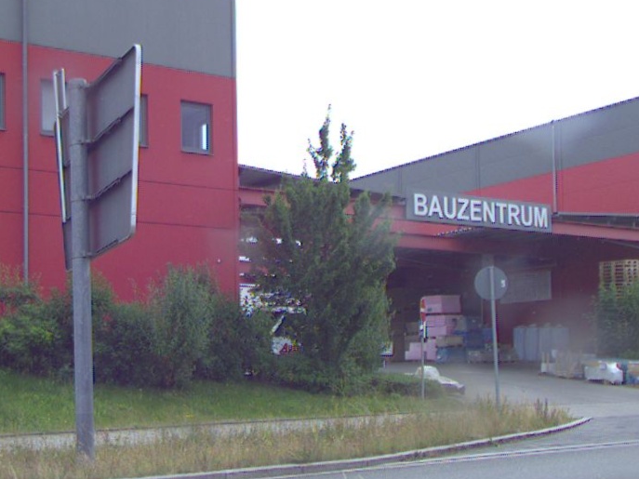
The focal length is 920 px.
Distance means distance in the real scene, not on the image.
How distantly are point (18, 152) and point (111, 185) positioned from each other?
14.0m

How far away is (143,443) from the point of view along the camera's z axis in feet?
38.0

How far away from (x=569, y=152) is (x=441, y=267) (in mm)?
9124

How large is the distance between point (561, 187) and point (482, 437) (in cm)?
3414

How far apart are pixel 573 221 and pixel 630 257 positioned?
3267 millimetres

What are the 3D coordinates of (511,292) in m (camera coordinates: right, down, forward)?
(9.23, 2.65, 48.24)

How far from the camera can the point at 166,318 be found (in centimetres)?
2013

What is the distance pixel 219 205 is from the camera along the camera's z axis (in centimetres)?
2826

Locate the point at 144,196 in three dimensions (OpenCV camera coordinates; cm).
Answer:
(-513, -123, 2661)

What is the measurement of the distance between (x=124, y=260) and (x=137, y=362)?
603cm

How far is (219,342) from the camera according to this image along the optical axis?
22.6 m

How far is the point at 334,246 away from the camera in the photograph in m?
22.5

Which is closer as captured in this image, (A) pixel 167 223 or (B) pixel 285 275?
(B) pixel 285 275

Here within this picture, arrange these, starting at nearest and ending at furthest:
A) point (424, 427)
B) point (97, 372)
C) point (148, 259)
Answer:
1. point (424, 427)
2. point (97, 372)
3. point (148, 259)

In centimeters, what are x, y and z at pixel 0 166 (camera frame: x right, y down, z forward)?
(-857, -197, 2387)

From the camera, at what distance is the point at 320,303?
73.7 feet

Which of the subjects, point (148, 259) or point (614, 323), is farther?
point (614, 323)

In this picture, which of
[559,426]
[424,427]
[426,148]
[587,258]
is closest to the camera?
[424,427]

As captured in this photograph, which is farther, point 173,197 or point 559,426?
point 173,197

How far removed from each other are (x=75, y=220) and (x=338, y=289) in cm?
1133

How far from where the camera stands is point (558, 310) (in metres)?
46.1

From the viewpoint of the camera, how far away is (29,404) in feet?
54.7

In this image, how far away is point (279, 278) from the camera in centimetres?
2251
